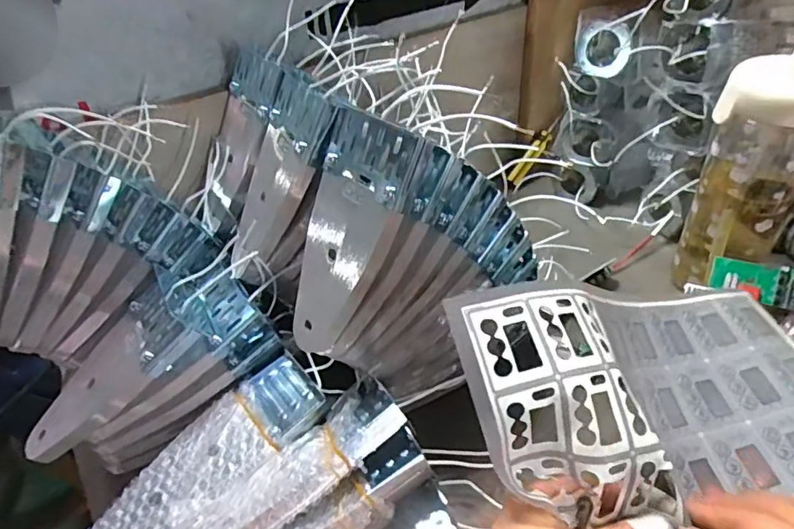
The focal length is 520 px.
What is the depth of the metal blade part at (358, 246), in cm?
33.1
